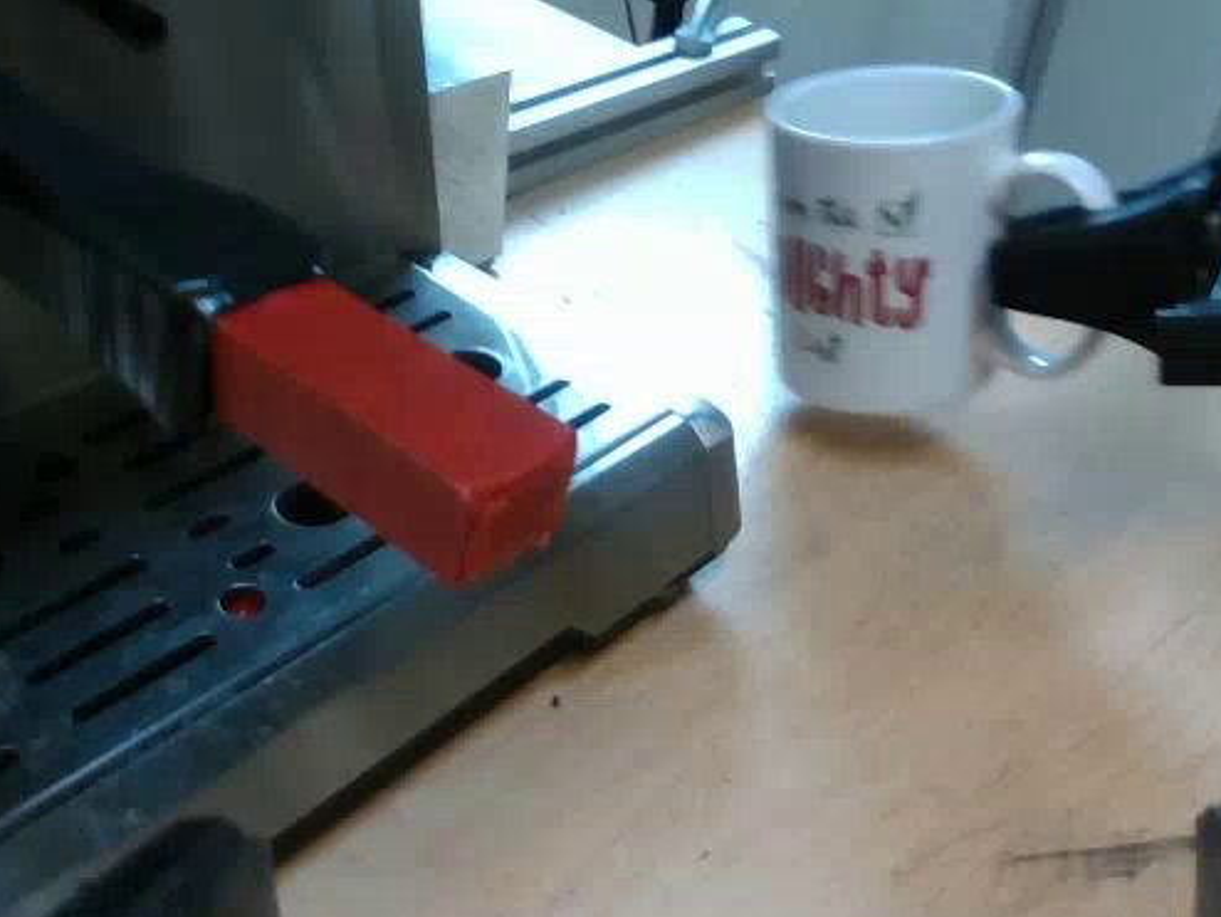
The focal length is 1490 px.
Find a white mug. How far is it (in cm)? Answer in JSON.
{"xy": [898, 166], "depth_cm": 44.2}
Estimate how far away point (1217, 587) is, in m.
0.508
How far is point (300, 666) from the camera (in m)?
0.340
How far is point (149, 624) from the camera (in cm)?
33.9
